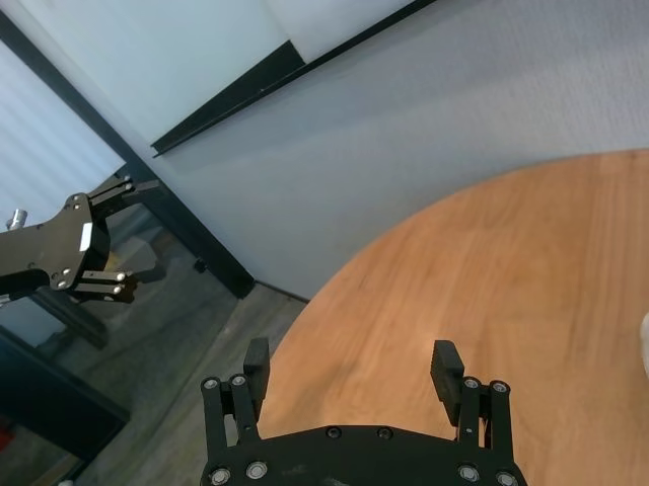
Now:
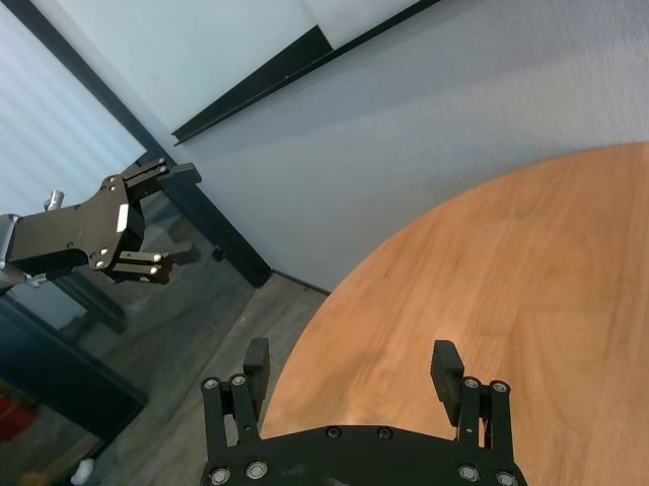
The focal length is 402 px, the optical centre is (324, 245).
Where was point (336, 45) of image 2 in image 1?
[308, 59]
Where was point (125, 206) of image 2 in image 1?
[89, 224]
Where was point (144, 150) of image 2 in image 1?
[123, 162]
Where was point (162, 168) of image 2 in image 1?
[128, 186]
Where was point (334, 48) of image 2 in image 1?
[306, 62]
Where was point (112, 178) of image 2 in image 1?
[76, 197]
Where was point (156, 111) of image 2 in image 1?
[134, 123]
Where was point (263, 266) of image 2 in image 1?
[246, 277]
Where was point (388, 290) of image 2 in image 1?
[363, 301]
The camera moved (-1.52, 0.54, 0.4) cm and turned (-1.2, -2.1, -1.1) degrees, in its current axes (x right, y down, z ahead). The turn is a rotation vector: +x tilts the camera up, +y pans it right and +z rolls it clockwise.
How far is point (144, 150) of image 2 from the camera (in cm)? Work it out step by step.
Match in image 1: (123, 162)
Lens distortion: small
With the camera's turn undone = (123, 162) rotated by (1.2, 2.1, 1.1) degrees = (142, 151)
Parallax in x = 142 - 144 = -2 px, too small to triangulate
Estimated depth ≈ 207.1 cm
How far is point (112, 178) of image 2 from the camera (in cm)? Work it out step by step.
Match in image 1: (76, 197)
Lens distortion: small
With the camera's turn undone = (76, 197) rotated by (1.2, 2.1, 1.1) degrees = (96, 185)
Parallax in x = 96 - 112 = -16 px
Pixels from centre = 96 - 324 = -228 px
Depth = (focal length × move right - pixels from centre × move ahead) / parallax = (402 × (-1.52) - (-228) × 0.4) / (-16) = (-611.04 - (-91.2)) / (-16) = -519.84 / (-16) = 32.5 cm
